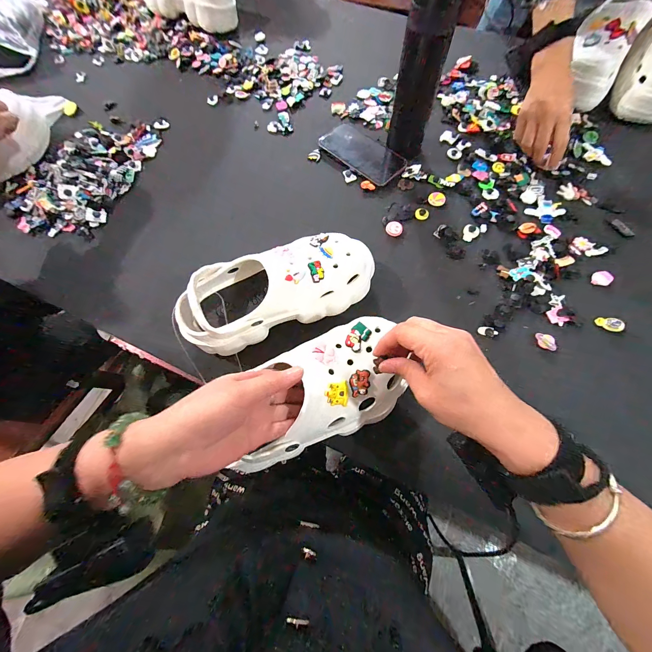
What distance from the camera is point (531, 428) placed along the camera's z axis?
0.214m

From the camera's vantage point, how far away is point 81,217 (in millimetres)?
499

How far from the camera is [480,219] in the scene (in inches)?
18.82

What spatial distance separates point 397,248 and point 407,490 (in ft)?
1.356

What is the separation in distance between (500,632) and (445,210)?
1.249 m

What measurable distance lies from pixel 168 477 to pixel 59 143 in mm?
706

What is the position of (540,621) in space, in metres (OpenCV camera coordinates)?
(0.628, 0.863, 0.849)

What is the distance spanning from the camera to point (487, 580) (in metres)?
0.946

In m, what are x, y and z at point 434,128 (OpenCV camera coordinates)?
(0.209, -0.382, 0.563)

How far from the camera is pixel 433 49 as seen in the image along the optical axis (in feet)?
1.325

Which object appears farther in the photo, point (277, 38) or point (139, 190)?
point (277, 38)

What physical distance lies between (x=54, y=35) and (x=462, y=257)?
3.548 feet

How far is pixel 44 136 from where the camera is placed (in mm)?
562

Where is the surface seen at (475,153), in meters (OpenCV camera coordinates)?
(0.276, -0.319, 0.538)

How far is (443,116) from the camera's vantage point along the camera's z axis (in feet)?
1.877

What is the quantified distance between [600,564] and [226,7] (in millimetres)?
1112

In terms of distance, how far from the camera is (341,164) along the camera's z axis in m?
0.539

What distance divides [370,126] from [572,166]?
14.46 inches

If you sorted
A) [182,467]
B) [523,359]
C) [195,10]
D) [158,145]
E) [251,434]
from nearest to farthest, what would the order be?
[182,467] < [251,434] < [523,359] < [158,145] < [195,10]

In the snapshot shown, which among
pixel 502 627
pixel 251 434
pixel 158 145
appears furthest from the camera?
pixel 502 627

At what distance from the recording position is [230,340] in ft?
1.205

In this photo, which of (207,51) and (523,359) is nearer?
(523,359)

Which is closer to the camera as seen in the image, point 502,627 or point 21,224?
point 21,224
